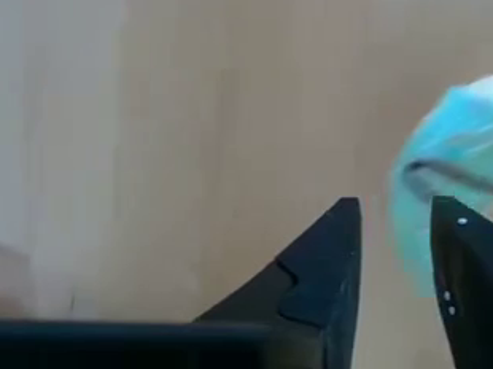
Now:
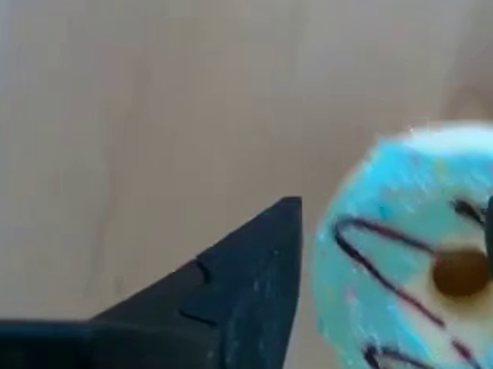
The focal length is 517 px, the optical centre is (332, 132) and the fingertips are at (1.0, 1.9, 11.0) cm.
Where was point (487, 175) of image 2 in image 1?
out of view
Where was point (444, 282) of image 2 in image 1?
out of view
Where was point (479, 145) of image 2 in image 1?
out of view
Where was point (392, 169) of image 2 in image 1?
[459, 117]
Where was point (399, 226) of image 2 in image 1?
[468, 168]
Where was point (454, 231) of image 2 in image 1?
out of view
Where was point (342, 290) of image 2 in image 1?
[415, 223]
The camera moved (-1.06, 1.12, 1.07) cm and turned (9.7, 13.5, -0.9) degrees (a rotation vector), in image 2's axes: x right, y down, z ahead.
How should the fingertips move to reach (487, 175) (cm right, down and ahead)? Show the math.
In image 1: out of view, so can't triangulate
Estimated depth: about 12.3 cm
Right of the camera = (x - centre x) * depth / focal length = (487 - 332) * 12.3 / 517 = 3.7 cm
Down from the camera = (y - centre y) * depth / focal length = (175 - 132) * 12.3 / 517 = 1.0 cm
Offset = (right, down, depth) - fingertips = (3.7, 1.0, 12.3) - (1.0, 1.9, 11.0) = (2.7, -0.9, 1.3) cm
Would closing now pinch that exact spot? no
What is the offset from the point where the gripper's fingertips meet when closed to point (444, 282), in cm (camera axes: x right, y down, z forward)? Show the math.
In image 1: out of view, so can't triangulate
Estimated depth: about 13.1 cm
Right of the camera = (x - centre x) * depth / focal length = (444 - 332) * 13.1 / 517 = 2.8 cm
Down from the camera = (y - centre y) * depth / focal length = (282 - 132) * 13.1 / 517 = 3.8 cm
Offset = (right, down, depth) - fingertips = (2.8, 3.8, 13.1) - (1.0, 1.9, 11.0) = (1.8, 1.9, 2.1) cm
Would closing now pinch that exact spot? no
